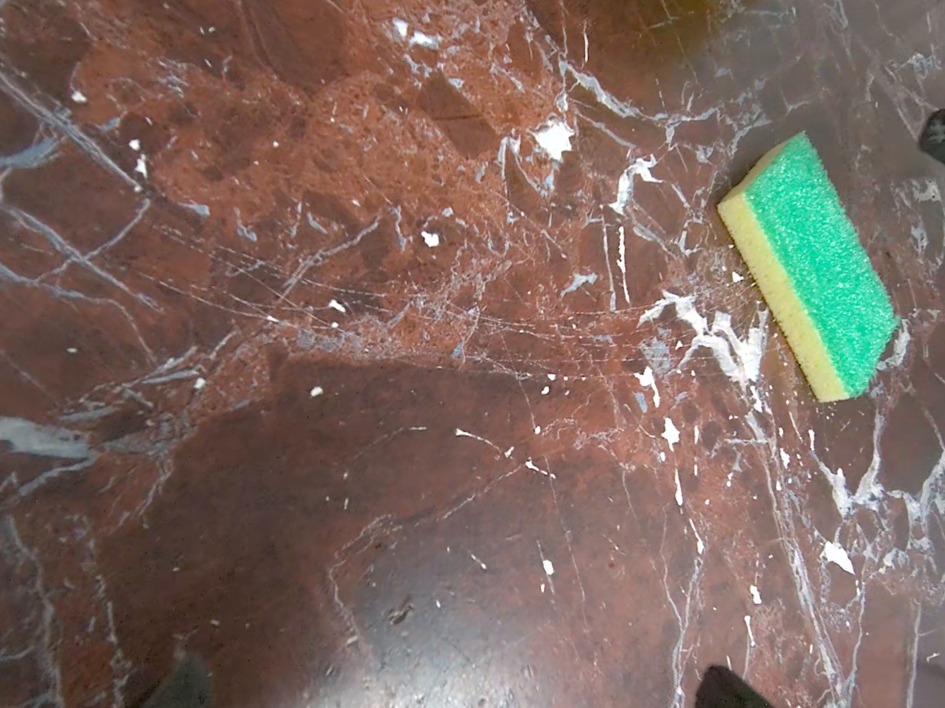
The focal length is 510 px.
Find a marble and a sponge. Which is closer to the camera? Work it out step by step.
Marble: pixel (249, 335), depth ≈ 14.4 cm
Sponge: pixel (784, 218), depth ≈ 25.3 cm
Comparison: 14.4 < 25.3
Closer to the camera: marble
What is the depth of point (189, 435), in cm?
13.3
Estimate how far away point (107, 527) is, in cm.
12.2
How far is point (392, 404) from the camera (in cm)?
16.1
